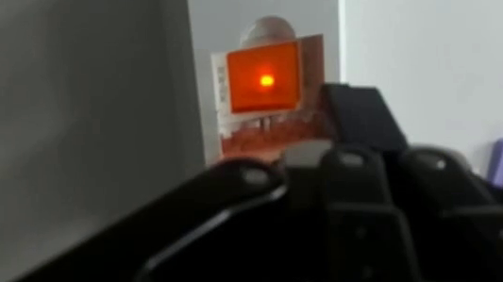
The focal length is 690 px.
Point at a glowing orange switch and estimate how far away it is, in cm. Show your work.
Position in the image: (264, 66)
Edge pixels: (228, 80), (299, 75)
Apparent span = √((299 - 228)² + (80 - 75)²) = 71 px
Actual span ≈ 2.2 cm
Depth = focal length × actual span / apparent span = 690 × 2.2 / 71 = 21.4 cm
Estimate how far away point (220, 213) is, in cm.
10.9
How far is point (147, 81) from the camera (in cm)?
23.6
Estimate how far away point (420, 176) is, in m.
0.124
